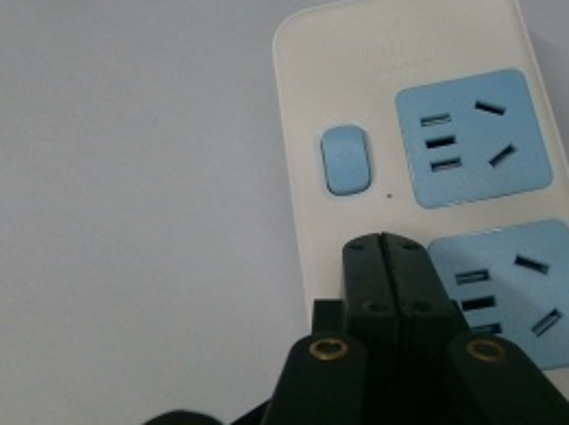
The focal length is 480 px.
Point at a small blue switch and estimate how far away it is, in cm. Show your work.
Position in the image: (345, 158)
Opposite edges: (340, 126), (351, 193)
Span in the image = √((351 − 340)² + (193 − 126)²) = 68 px
Physical span ≈ 1.8 cm
Distance from the camera = focal length × physical span / span in the image = 480 × 1.8 / 68 = 12.7 cm
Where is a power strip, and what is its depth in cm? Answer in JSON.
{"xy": [426, 155], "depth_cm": 12.1}
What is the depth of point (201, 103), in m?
0.165
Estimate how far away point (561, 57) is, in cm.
15.4
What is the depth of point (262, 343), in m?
0.142
